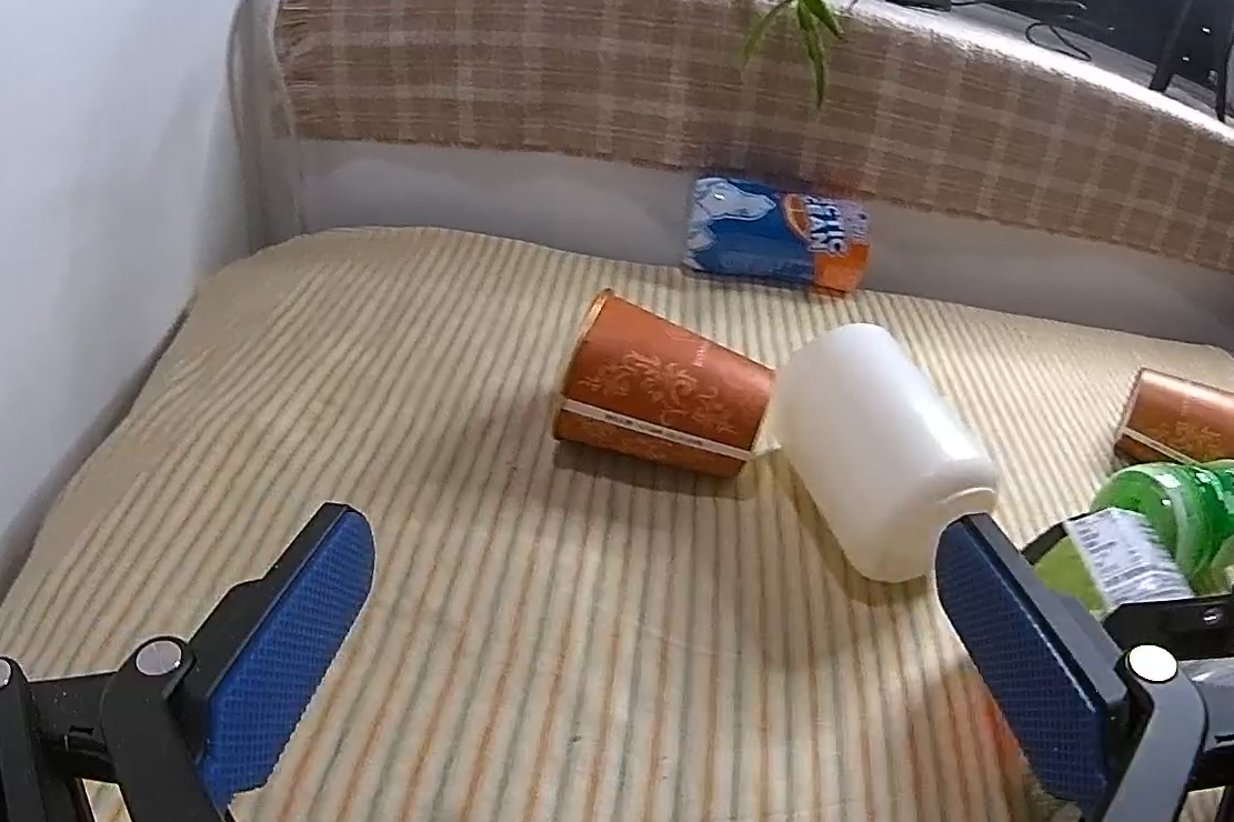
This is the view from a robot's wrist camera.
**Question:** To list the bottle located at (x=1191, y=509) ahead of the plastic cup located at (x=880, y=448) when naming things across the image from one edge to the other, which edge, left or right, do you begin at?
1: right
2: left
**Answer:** 1

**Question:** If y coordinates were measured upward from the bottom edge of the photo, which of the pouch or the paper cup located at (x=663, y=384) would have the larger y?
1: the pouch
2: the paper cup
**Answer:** 1

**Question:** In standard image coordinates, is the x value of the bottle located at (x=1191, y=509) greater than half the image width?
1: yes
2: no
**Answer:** 1

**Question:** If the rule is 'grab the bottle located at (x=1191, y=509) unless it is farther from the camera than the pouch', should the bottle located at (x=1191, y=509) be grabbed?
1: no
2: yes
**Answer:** 2

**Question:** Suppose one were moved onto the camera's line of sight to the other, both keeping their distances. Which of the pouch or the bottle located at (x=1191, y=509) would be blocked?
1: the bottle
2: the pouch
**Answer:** 2

